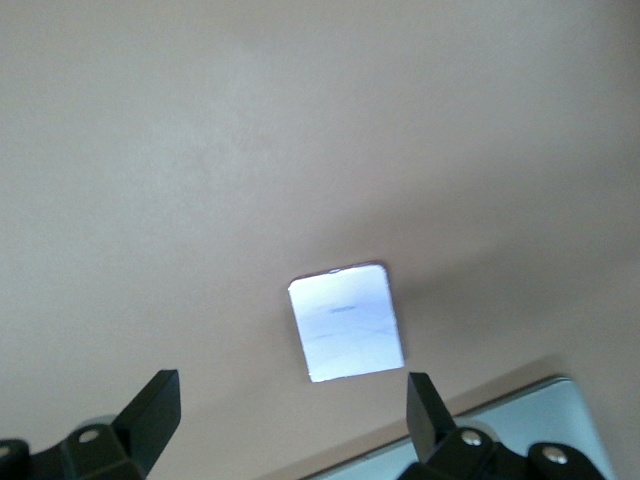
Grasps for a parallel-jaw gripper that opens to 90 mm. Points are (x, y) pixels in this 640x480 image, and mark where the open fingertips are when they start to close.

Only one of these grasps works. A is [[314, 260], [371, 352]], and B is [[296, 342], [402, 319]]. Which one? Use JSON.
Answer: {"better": "B", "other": "finger_hits_object"}

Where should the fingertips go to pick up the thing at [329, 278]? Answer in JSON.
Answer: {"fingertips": [[292, 331], [401, 308]]}

